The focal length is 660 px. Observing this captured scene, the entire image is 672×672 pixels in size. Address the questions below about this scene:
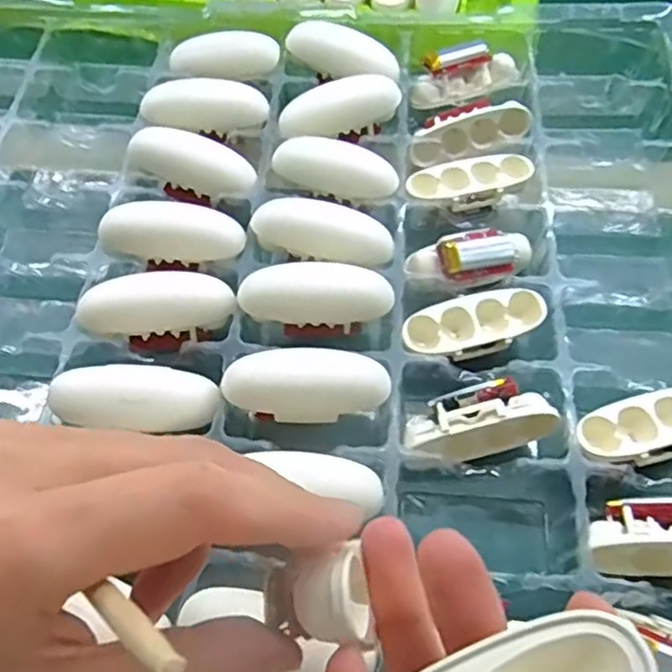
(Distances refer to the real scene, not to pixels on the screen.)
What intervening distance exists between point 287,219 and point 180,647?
204 millimetres

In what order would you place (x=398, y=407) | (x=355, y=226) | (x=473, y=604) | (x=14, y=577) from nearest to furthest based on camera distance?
(x=14, y=577) → (x=473, y=604) → (x=398, y=407) → (x=355, y=226)

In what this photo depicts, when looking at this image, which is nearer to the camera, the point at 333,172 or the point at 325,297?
the point at 325,297

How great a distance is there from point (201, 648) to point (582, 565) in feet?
0.493

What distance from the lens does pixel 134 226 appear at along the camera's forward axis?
0.310 metres

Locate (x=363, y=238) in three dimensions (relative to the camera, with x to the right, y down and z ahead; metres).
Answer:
(0.013, -0.045, 0.309)

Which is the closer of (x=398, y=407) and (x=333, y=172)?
(x=398, y=407)

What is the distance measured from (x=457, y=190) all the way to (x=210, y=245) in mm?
126

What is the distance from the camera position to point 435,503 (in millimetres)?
277

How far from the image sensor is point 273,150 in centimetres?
34.6

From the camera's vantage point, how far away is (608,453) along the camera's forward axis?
0.856 feet

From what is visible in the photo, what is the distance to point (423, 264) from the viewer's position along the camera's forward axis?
0.314 meters

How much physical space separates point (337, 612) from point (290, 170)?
0.832 feet

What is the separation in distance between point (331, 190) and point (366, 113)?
5.3 cm

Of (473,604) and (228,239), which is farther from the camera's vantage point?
(228,239)

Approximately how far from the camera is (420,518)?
275 mm

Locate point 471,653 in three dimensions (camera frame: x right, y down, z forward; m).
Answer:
(0.028, 0.065, 0.136)

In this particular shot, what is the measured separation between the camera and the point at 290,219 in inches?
12.08

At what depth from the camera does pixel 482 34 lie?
0.385 meters

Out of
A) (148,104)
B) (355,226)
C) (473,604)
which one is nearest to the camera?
(473,604)

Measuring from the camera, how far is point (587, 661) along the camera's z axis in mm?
135

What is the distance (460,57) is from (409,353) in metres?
0.196

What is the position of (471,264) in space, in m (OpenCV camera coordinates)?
(0.063, -0.033, 0.306)
